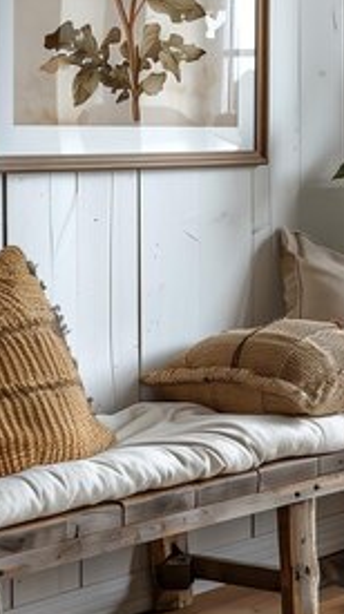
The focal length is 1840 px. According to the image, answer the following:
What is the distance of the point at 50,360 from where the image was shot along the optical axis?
143 inches

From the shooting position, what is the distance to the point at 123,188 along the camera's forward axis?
419 centimetres

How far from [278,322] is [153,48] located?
2.27 feet

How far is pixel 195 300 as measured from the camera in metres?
4.42

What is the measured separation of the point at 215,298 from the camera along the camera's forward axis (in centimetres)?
449

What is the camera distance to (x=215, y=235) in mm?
4476

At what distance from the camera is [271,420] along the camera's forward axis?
3941 millimetres

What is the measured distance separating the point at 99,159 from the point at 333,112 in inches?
39.0

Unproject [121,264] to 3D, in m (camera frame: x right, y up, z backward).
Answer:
(-0.11, 0.10, -4.20)

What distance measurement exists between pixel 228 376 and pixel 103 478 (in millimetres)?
681

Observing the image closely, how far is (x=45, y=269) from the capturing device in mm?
4003

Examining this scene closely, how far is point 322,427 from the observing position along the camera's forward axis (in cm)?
399

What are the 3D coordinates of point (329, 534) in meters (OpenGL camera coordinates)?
(0.42, -0.60, -4.88)

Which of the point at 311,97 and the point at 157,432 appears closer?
the point at 157,432

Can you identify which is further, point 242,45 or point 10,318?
point 242,45

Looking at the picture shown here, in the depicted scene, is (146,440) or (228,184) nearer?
(146,440)

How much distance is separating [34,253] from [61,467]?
66cm

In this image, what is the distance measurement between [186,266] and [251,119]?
427 millimetres

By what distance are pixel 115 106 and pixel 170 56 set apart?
0.76ft

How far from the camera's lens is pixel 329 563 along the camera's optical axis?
4.77 metres

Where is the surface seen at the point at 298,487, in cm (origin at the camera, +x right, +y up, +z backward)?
(27, -39, -394)
